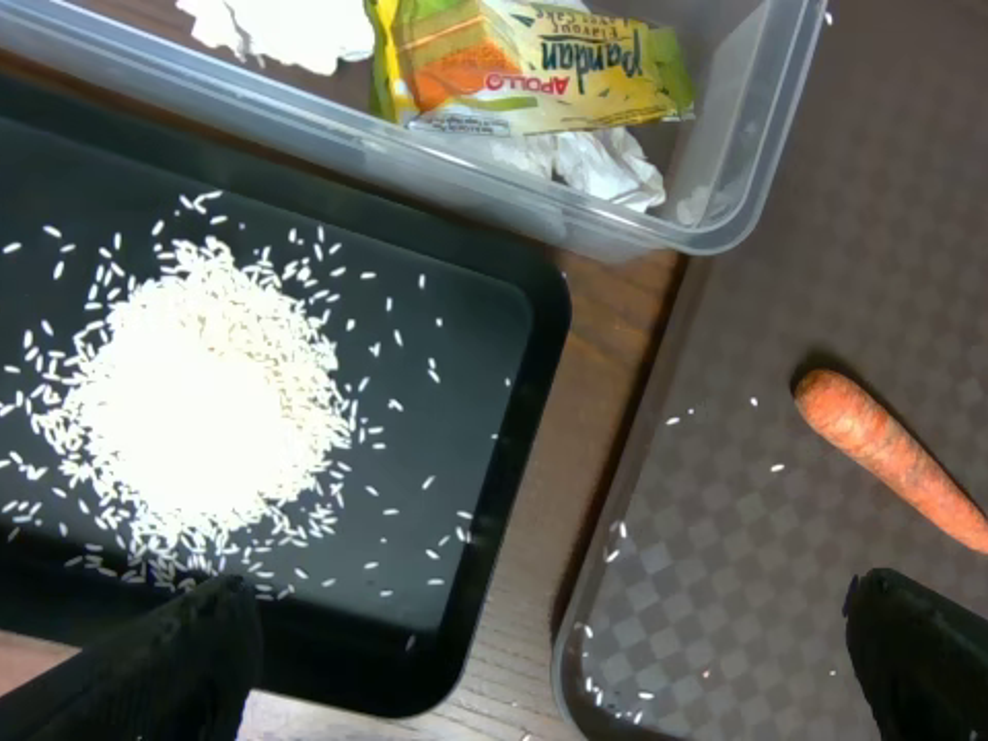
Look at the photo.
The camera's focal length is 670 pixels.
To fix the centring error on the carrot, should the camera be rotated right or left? Right
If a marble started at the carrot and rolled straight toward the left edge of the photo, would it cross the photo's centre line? Yes
